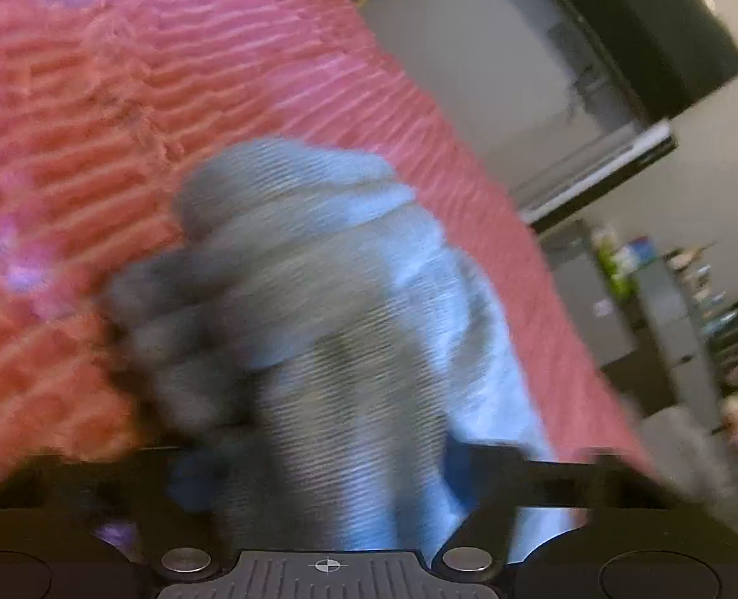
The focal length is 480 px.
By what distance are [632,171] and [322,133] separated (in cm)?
148.2

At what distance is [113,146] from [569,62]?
1850 millimetres

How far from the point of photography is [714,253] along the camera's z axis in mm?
1535

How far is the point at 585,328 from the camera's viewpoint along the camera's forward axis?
148.6 centimetres

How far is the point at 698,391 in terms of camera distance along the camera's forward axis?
4.648ft

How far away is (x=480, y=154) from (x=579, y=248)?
0.569 metres

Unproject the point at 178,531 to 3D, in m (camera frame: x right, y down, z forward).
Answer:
(-0.030, 0.037, 0.065)

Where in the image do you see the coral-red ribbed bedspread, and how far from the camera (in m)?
[5, 140], 0.117 m

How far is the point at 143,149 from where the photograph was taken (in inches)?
6.53

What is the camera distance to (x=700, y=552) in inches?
2.12

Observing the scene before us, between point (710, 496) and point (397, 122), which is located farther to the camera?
point (710, 496)

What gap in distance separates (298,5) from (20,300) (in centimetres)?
37.0

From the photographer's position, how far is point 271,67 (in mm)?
277

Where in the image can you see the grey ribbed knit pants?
[317,300]

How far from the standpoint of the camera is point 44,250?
11.9 centimetres

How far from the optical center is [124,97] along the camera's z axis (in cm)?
16.6

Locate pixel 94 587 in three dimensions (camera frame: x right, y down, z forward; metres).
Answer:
(-0.036, 0.039, 0.048)

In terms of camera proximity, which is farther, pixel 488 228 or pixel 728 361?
pixel 728 361
